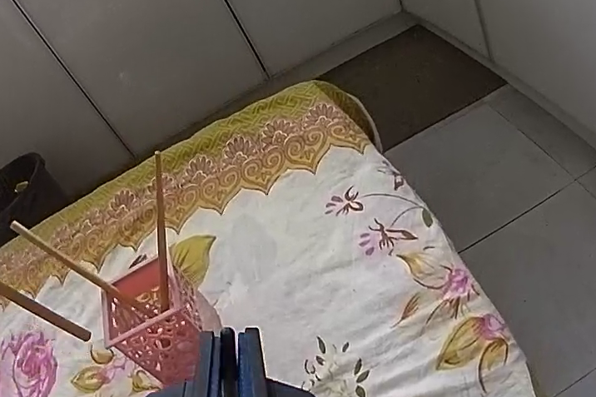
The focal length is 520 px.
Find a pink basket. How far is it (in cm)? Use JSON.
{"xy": [166, 343], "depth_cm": 44.2}
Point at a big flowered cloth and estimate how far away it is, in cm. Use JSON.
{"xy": [295, 226], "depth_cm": 55.0}
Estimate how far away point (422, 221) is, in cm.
47.8
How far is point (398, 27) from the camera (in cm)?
124.8
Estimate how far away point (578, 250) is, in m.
0.670
